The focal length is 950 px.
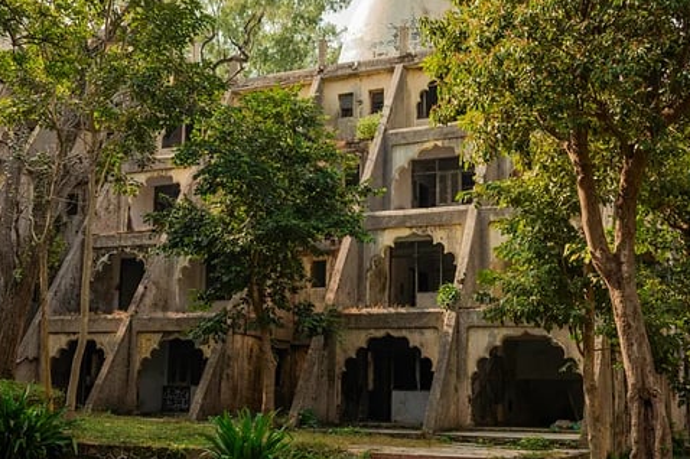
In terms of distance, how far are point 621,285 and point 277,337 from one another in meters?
15.3

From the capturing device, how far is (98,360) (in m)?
29.1

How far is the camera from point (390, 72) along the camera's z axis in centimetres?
3094

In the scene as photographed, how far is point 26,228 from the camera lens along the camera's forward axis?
27.1 metres

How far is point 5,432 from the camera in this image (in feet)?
46.8

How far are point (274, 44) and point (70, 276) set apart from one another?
15.1 metres

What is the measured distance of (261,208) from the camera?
65.6ft

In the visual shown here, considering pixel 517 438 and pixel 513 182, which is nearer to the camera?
pixel 513 182

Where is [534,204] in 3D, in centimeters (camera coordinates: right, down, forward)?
(307, -41, 1559)

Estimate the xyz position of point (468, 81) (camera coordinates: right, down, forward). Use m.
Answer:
(1.53, -1.84, 11.96)

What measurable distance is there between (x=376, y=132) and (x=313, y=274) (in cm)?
467

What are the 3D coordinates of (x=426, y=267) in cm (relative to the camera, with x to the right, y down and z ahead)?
(246, 116, 2894)

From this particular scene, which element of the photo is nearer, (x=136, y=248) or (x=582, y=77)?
(x=582, y=77)

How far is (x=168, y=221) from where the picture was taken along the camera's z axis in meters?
20.8

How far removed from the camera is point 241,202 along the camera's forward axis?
20.5 meters

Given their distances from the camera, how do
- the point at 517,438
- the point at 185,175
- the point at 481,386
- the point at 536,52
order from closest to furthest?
the point at 536,52
the point at 517,438
the point at 481,386
the point at 185,175

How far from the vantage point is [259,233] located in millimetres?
19413

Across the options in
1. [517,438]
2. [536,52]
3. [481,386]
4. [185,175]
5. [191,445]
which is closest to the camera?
[536,52]

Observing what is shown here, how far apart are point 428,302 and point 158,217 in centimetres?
944

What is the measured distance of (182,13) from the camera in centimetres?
1903

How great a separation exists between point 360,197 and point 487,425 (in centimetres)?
700

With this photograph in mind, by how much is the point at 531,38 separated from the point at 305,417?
13388 millimetres

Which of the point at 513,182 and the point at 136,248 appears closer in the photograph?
the point at 513,182
